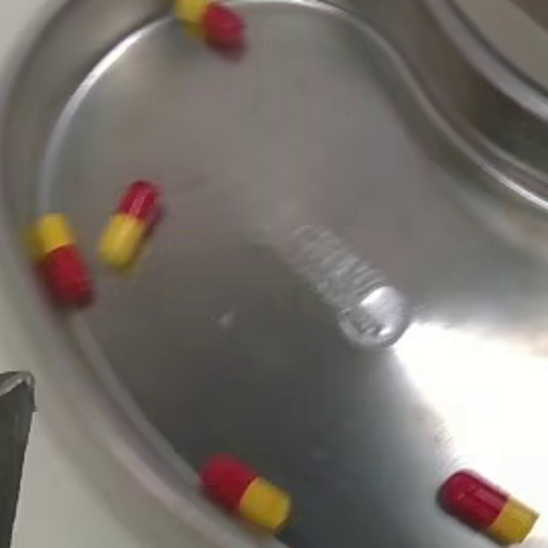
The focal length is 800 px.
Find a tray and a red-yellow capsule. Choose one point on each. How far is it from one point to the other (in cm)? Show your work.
Tray: at (398, 250), depth ≈ 18.7 cm
Red-yellow capsule: at (139, 212), depth ≈ 18.5 cm
Difference in the image plane ≈ 6.1 cm
Depth difference = 18.7 − 18.5 = 0.2 cm
Distance = √(difference in the image plane² + depth difference²) = √(6.1² + 0.2²) = 6.1 cm
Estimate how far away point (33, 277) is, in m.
0.178
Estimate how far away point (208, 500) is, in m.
0.155
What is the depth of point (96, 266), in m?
0.185
